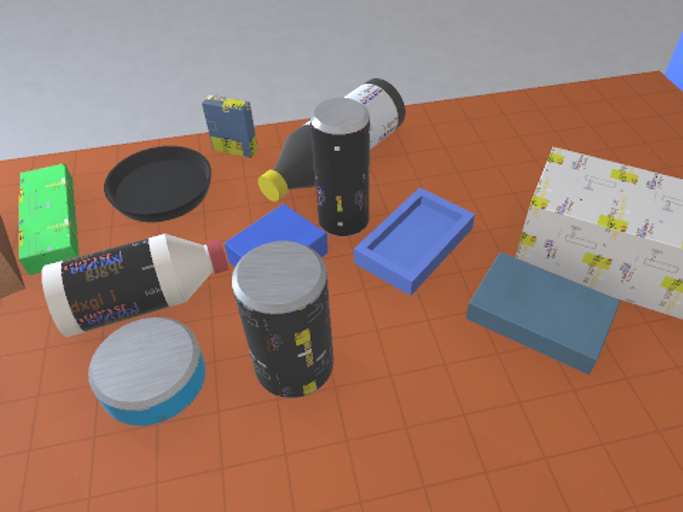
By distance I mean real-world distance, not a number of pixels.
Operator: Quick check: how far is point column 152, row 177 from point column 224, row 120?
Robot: 10.3 centimetres
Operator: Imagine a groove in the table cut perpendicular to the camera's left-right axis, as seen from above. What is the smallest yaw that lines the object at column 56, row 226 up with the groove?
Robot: 18°
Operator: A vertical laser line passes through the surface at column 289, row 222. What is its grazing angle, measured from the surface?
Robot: 90°
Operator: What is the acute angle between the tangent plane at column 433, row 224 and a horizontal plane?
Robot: 0°
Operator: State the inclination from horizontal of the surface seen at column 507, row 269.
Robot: 0°
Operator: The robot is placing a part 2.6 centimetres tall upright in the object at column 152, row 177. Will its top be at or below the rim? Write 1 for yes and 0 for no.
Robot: 0
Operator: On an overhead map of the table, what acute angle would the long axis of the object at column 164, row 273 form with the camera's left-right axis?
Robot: 20°
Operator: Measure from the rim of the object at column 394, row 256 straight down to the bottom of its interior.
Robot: 1.2 centimetres
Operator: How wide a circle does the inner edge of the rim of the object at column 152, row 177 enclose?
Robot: 10.8 centimetres
